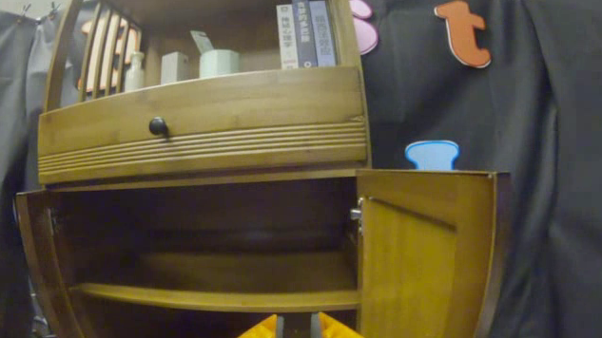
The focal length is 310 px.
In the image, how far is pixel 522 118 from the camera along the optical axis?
0.777 m

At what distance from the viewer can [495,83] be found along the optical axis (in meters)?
0.813

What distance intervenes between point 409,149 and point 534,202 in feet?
1.517

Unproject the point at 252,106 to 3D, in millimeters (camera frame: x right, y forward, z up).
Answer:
(-64, 396, 95)

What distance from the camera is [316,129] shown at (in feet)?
1.287

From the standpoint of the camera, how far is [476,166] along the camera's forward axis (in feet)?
2.569

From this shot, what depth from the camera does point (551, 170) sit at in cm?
73.6

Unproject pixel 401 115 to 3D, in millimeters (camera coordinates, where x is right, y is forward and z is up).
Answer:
(283, 816, 174)

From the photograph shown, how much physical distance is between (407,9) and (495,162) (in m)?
0.637

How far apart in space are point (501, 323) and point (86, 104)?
127.4cm

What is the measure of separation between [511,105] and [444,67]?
261 millimetres

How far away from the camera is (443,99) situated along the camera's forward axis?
815 mm

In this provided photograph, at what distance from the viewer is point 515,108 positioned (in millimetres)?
793

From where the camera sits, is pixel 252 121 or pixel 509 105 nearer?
pixel 252 121

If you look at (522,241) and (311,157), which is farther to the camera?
(522,241)

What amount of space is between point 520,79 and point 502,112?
186 mm

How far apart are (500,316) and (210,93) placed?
3.516 ft

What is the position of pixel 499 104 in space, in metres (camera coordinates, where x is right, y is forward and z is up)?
(0.626, 0.802, 0.241)

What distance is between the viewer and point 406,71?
83.5cm

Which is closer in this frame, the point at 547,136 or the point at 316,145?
the point at 316,145

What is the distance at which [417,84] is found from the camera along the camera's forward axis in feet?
2.708
